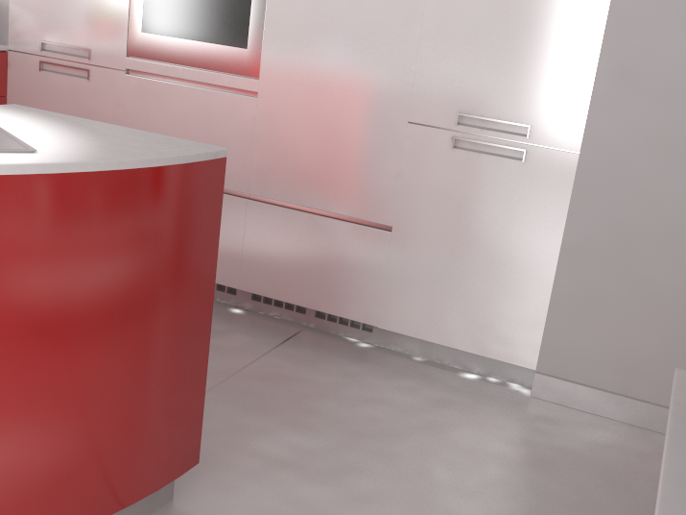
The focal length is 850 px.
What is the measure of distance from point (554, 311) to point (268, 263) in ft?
3.63

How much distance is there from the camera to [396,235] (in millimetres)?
3073

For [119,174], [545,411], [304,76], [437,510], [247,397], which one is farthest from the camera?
[304,76]

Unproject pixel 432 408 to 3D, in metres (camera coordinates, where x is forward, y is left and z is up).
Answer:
(2.78, -0.29, -0.49)

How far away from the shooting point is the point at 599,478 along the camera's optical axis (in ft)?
8.13

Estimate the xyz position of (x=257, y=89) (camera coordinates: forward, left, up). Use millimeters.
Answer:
(3174, 318, 624)

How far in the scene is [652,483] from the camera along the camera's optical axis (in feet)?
8.15

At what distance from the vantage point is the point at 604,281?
281cm

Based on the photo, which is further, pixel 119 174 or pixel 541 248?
pixel 541 248

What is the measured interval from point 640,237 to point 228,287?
1624mm

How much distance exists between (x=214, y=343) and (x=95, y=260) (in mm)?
1468

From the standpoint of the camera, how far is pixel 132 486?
1893 millimetres

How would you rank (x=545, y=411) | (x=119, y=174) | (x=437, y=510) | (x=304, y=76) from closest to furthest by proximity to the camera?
(x=119, y=174) < (x=437, y=510) < (x=545, y=411) < (x=304, y=76)

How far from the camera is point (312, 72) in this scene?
3.07 metres

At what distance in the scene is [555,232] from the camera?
112 inches

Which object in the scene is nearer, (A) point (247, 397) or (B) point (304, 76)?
(A) point (247, 397)

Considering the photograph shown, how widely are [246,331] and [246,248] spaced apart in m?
0.33

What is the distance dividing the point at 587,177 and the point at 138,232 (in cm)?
162

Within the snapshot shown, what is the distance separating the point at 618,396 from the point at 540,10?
1301 mm

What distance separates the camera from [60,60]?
11.5 ft

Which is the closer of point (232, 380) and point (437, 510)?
point (437, 510)

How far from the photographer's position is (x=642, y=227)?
2.73m

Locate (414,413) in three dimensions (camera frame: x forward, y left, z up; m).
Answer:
(2.73, -0.23, -0.50)
